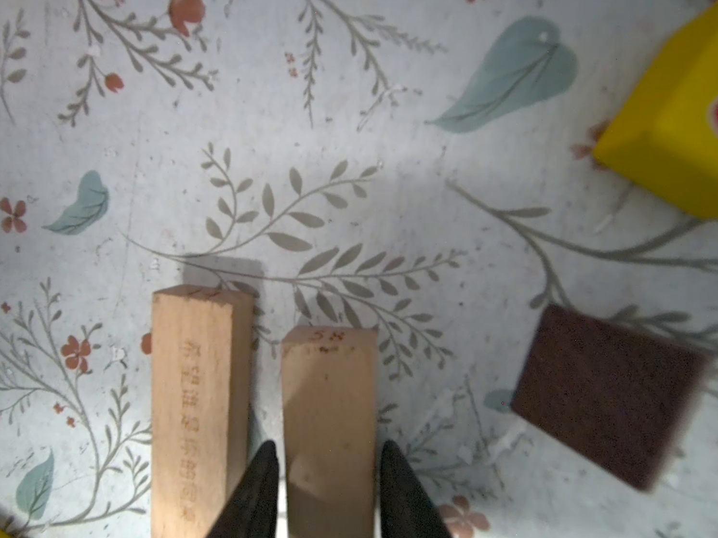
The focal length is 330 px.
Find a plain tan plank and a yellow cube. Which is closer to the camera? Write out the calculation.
Plain tan plank: at (203, 320), depth ~ 8.7 cm
Yellow cube: at (708, 135), depth ~ 5.9 cm
Compare the depths: 5.9 < 8.7
Closer to the camera: yellow cube
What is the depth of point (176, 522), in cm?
9.6
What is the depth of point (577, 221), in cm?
8.1
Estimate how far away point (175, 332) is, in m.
0.089
